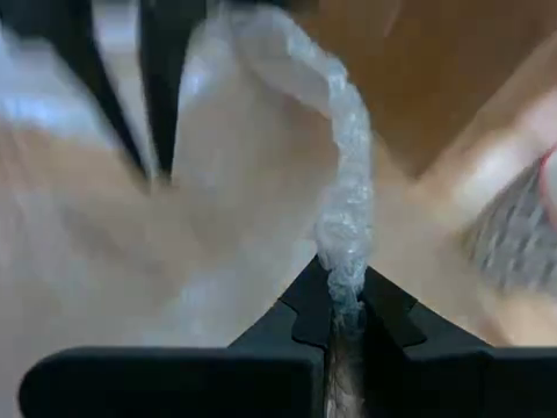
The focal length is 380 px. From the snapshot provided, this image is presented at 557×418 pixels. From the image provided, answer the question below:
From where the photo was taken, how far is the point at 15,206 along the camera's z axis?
0.926 ft

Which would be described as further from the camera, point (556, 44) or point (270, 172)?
point (270, 172)

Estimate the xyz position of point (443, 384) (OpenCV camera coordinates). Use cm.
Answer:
(1.9, 2.0, 4.2)

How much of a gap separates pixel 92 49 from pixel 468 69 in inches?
7.83

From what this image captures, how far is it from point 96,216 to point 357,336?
256mm

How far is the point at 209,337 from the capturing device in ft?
0.83

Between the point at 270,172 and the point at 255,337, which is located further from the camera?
the point at 270,172

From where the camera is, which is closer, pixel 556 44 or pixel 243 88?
pixel 556 44

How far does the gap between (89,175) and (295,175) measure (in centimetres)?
16.0

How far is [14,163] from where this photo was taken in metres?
0.30

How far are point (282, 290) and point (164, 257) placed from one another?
0.290 ft

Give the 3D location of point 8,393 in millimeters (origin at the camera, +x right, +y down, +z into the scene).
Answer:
(-154, 106, 228)

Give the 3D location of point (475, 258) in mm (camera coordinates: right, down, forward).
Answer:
(155, 39, 283)

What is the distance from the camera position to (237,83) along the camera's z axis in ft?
1.19

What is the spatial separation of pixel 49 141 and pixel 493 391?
34.5 cm

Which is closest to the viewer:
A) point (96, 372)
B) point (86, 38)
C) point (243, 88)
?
point (96, 372)

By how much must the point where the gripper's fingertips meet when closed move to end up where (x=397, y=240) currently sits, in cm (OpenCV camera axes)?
(7.9, 0.8, 19.7)

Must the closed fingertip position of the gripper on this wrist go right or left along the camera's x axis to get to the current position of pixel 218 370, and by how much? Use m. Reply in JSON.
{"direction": "left", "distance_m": 0.025}

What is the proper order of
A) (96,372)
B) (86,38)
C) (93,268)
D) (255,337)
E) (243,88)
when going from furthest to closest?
(243,88) → (93,268) → (86,38) → (255,337) → (96,372)

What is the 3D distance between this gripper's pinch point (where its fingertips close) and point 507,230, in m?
0.18

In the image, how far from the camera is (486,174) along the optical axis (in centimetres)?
34.9

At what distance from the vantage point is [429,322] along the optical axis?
0.06 metres

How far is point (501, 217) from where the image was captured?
23.6 cm

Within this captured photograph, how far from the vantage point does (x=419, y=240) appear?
30.7cm

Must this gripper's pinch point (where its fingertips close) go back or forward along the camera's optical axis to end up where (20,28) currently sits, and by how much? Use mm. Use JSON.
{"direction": "forward", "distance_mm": 39}

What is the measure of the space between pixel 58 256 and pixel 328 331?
0.26 metres

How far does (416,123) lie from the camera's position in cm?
27.6
